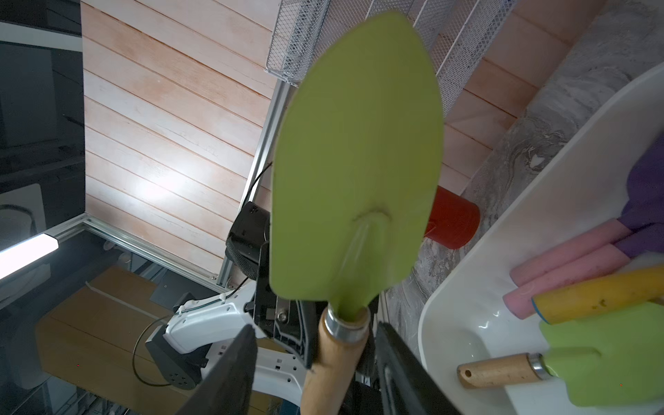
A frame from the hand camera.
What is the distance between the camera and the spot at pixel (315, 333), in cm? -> Roughly 11.2 cm from the viewpoint.
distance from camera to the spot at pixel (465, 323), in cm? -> Looks like 31.1 cm.
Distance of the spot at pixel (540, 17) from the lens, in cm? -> It's roughly 38.5 cm from the lens.
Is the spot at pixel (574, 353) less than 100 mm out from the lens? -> no
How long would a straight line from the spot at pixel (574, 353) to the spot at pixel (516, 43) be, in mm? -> Around 452 mm.
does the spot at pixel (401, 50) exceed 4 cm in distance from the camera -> yes
